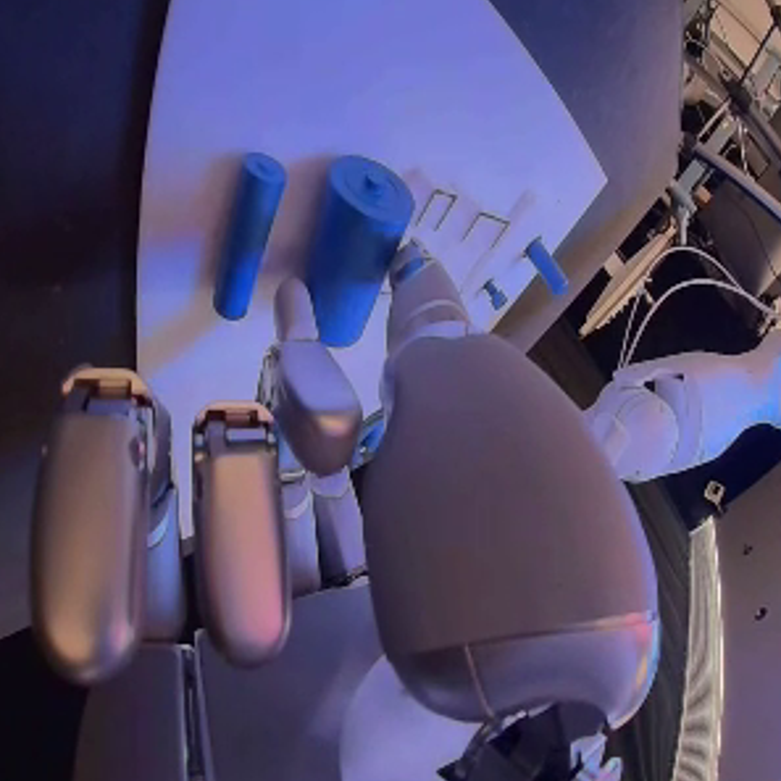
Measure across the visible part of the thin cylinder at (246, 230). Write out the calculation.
Actual span ≈ 5.0 cm
Edges: (221, 317), (268, 158)
Apparent span = sqrt((268 - 221)^2 + (317 - 158)^2) = 166 px
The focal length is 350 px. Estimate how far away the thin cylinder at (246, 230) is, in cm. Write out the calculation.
Depth = focal length * actual span / apparent span = 350 * 5.0 / 166 = 10.5 cm
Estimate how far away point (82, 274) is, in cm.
9.0
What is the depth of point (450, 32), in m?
0.103
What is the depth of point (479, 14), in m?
0.102
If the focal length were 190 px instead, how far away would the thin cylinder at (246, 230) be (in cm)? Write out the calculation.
Depth = focal length * actual span / apparent span = 190 * 5.0 / 166 = 5.7 cm
